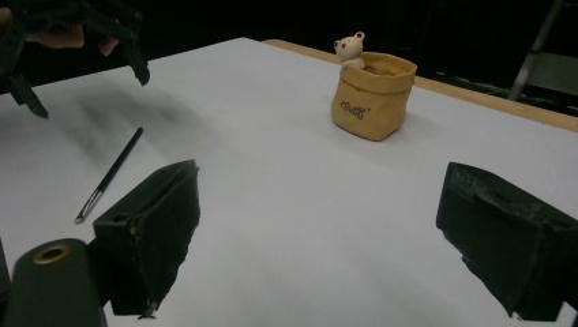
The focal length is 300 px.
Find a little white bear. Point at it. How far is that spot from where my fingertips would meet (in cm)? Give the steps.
Where the fingertips would meet: pixel (311, 185), depth ≈ 11.2 cm
Little white bear: pixel (348, 47), depth ≈ 30.1 cm
Ahead = object depth - fingertip depth = 30.1 - 11.2 = 18.9 cm
Right of the fingertips ≈ 5.3 cm
Down from the fingertips ≈ -12.8 cm
Distance = √(ahead² + right² + down²) = √(18.9² + 5.3² + (-12.8)²) = 23.4 cm
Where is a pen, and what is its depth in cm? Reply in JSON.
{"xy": [105, 181], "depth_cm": 27.9}
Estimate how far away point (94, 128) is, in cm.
36.6
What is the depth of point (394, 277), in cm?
20.0
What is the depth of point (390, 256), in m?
0.21
